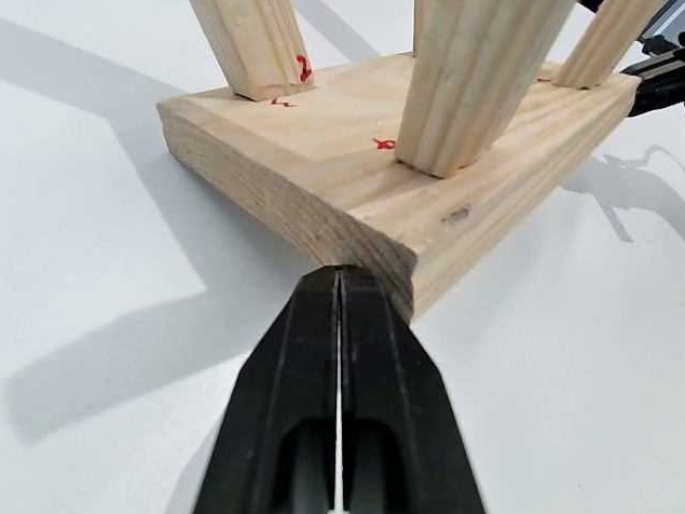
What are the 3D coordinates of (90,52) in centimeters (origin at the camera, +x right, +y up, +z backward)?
(-14.1, 11.4, -18.2)

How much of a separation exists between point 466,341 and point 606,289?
0.403 feet

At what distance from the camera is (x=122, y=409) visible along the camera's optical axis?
0.103 meters

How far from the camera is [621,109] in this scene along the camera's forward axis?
197 mm

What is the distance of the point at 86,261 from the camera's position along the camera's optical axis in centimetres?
12.4

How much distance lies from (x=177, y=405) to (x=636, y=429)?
0.688 ft

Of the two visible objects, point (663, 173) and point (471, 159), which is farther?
point (663, 173)

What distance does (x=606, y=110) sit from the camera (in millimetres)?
169

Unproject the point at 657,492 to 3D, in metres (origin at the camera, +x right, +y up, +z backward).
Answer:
(0.144, -0.107, -0.144)

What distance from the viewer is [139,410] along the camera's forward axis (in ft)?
0.343

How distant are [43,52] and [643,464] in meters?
0.365

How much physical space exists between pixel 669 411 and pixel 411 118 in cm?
21.2

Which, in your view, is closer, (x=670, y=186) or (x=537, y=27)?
(x=537, y=27)

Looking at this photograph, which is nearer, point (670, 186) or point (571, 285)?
point (571, 285)

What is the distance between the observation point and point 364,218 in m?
0.085

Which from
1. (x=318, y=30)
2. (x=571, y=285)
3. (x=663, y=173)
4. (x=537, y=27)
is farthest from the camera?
(x=663, y=173)

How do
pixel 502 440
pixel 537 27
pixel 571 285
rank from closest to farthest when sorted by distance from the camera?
pixel 537 27 < pixel 502 440 < pixel 571 285

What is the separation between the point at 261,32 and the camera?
0.135 metres

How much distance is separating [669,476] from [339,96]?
239 mm

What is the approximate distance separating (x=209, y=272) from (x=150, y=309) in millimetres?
26

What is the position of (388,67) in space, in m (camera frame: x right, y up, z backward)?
(0.028, 0.113, -0.199)

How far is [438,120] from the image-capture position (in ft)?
0.300

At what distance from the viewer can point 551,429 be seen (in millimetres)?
144
